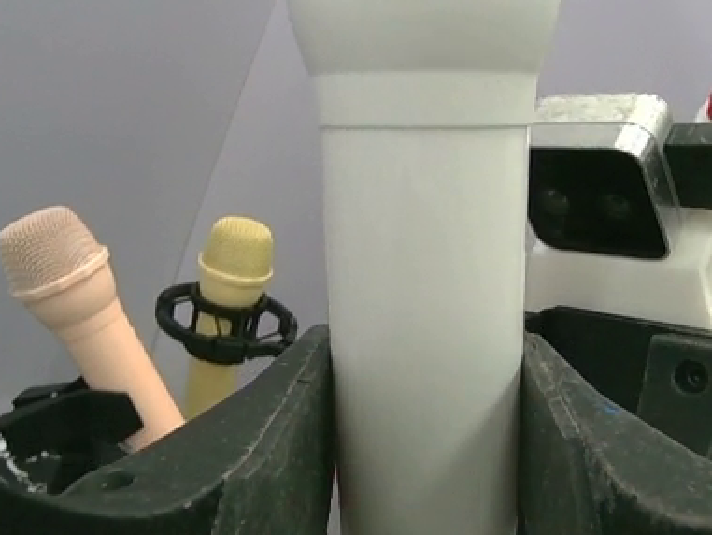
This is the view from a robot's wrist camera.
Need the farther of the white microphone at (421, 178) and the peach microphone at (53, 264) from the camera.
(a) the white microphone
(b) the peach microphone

(b)

